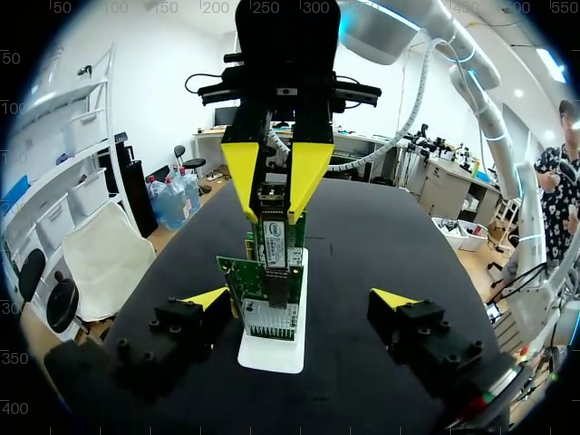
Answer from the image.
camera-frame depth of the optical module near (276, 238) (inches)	4.1
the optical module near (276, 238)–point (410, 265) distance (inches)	13.6
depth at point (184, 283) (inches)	10.7
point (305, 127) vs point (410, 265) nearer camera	point (305, 127)
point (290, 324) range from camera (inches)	6.6
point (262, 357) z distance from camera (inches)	7.3
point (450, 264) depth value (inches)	13.1
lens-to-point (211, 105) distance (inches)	98.4
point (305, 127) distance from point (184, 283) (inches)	12.0
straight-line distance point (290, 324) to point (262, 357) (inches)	3.0
